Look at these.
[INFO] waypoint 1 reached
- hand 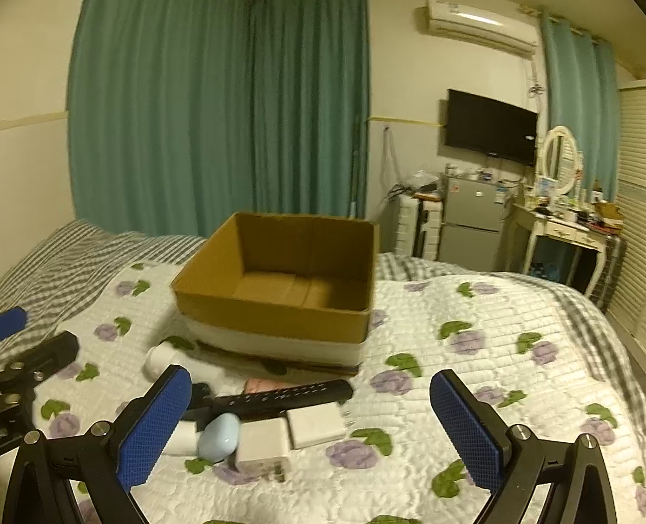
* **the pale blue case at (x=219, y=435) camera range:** 21.1 cm
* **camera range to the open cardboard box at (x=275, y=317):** 26.9 cm
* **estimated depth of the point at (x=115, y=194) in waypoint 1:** 102.9 cm
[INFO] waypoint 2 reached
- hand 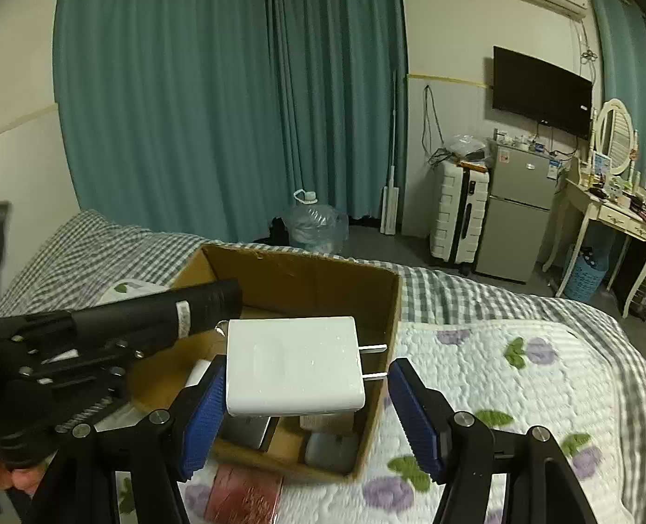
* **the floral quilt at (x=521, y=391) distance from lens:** 22.2 cm
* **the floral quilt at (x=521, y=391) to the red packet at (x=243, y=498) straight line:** 29.9 cm
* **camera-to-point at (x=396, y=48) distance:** 146.9 cm
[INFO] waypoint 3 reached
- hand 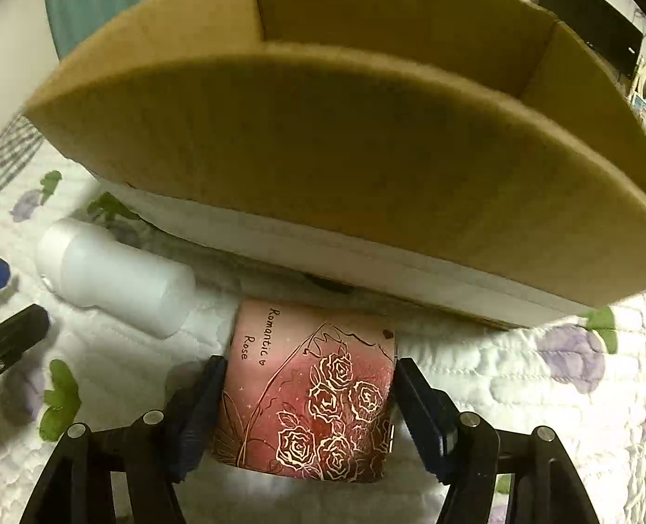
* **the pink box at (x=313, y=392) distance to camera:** 8.4 cm
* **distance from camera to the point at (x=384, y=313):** 12.1 cm
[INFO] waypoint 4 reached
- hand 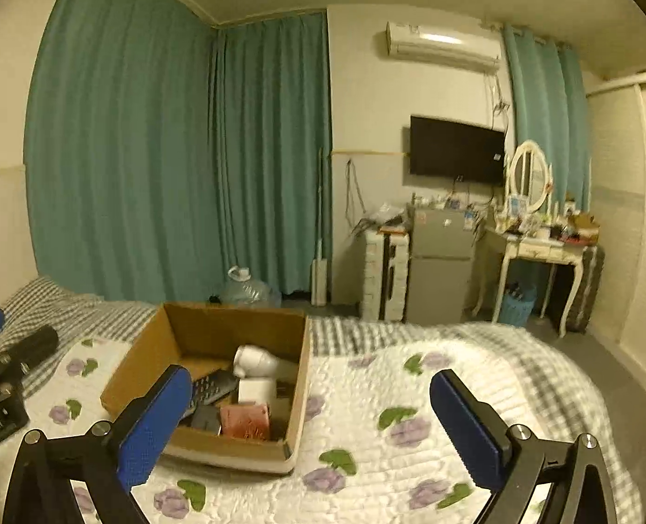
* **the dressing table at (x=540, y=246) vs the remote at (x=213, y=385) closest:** the remote
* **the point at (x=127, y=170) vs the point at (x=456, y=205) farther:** the point at (x=456, y=205)
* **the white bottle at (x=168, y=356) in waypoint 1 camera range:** 28.5 cm
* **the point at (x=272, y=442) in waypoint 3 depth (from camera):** 7.5 cm
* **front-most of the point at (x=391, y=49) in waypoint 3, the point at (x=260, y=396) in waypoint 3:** the point at (x=260, y=396) in waypoint 3
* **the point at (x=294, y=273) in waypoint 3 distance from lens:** 13.0 cm
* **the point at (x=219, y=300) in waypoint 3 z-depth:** 12.3 cm
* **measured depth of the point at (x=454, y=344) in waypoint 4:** 41.1 cm
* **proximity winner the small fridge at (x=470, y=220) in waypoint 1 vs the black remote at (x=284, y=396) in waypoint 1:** the black remote
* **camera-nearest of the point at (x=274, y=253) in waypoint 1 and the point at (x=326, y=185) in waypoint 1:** the point at (x=274, y=253) in waypoint 1
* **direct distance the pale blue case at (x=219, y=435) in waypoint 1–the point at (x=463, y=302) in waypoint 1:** 36.3 cm
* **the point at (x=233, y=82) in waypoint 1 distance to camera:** 172.5 cm
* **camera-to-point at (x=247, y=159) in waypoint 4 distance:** 210.3 cm
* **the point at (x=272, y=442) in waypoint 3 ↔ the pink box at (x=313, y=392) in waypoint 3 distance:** 2.1 cm
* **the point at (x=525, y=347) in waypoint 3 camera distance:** 10.7 cm
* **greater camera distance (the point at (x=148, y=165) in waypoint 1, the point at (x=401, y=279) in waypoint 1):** the point at (x=148, y=165) in waypoint 1
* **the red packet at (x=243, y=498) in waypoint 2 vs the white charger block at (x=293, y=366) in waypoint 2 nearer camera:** the white charger block
